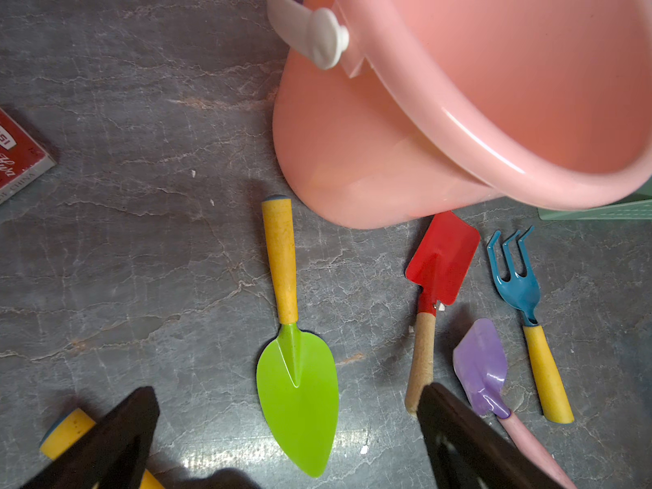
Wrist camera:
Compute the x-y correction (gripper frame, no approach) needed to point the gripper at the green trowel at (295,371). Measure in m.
The in-plane displacement from the gripper axis to the green trowel at (295,371) amounts to 0.006 metres to the right and 0.114 metres down.
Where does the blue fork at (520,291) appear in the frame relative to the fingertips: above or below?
The blue fork at (520,291) appears above the fingertips in the frame.
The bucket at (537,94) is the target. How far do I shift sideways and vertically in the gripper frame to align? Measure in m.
The alignment correction needed for the bucket at (537,94) in the gripper's frame is 0.165 metres to the right and 0.088 metres up.
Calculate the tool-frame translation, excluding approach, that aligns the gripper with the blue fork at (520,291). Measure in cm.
The alignment correction needed for the blue fork at (520,291) in the end effector's frame is 29.0 centimetres to the right and 11.7 centimetres down.
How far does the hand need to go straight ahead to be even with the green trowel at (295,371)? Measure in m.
Looks like 0.105 metres.
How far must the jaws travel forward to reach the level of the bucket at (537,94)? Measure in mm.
Still 141 millimetres.
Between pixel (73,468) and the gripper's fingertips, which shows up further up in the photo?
In the photo, the gripper's fingertips appear further up.
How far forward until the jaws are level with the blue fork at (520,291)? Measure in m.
About 0.217 metres.
